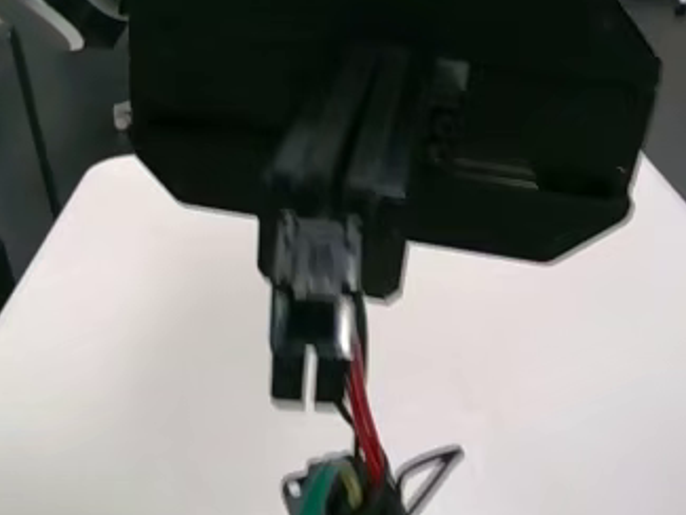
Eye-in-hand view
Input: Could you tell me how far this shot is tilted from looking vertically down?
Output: Roughly 60°
